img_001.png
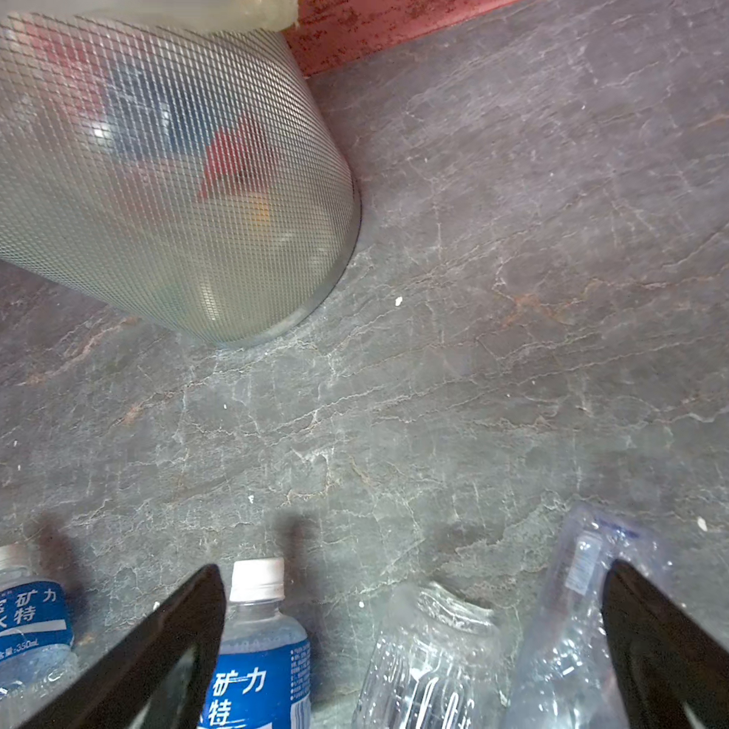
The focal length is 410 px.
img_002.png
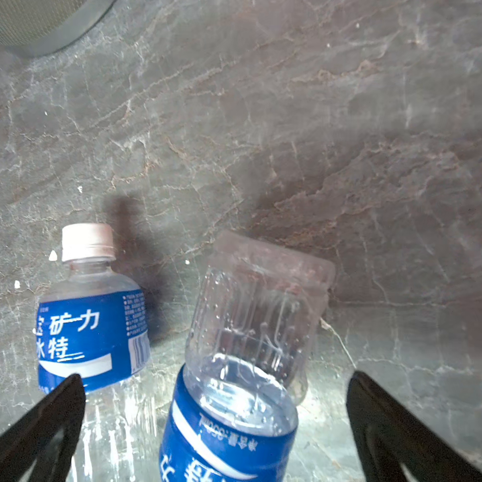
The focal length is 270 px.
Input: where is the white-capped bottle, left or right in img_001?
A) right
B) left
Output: B
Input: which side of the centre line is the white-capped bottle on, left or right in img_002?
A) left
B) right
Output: A
